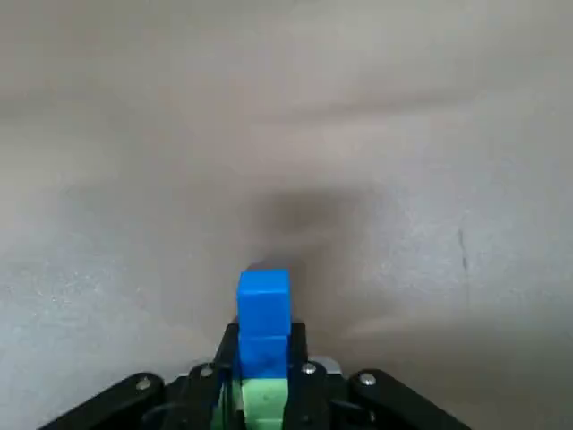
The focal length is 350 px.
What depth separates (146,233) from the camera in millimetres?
147

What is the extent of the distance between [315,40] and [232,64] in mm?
33

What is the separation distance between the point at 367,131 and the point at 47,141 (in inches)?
5.09

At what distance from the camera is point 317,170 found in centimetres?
14.0

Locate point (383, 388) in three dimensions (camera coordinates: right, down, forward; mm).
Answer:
(27, 49, 97)

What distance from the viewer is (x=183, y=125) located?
137mm

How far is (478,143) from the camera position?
0.135 metres

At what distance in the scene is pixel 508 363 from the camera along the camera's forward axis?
0.155 m

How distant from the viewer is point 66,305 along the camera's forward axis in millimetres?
155

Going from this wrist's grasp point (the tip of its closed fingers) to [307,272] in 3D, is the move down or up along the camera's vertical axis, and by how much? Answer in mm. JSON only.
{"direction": "up", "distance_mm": 31}

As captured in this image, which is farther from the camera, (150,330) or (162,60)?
(150,330)

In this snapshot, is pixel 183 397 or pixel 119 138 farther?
pixel 119 138

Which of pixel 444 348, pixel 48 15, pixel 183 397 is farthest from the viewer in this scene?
pixel 444 348

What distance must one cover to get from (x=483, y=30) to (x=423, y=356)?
5.32 inches

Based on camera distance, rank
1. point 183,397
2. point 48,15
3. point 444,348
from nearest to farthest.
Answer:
point 183,397
point 48,15
point 444,348

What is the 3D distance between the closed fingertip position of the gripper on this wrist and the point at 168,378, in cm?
5.2

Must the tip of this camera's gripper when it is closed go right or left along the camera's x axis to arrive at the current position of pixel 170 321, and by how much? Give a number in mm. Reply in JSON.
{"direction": "left", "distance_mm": 44}

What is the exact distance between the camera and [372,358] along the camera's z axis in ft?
0.514

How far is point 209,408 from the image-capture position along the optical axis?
3.43 inches

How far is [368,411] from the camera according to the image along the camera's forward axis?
0.096m

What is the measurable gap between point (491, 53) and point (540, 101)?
0.087 ft

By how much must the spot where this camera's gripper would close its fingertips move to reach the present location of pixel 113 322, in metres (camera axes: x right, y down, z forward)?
(-0.071, -0.007, 0.001)

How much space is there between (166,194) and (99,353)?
0.083m

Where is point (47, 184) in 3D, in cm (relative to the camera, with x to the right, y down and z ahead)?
(-10.0, -1.3, 14.4)

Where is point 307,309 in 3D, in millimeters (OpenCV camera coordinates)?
(9, 41, 152)

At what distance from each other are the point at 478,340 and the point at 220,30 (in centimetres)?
16.9

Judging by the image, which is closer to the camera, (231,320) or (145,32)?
(145,32)
